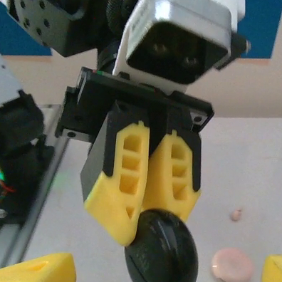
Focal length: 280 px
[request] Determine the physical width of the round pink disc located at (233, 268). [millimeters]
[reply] 50 mm
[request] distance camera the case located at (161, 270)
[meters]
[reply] 0.126 m
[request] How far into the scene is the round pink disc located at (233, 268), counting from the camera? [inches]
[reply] 13.3 in
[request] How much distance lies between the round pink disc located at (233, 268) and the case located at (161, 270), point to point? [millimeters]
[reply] 239 mm
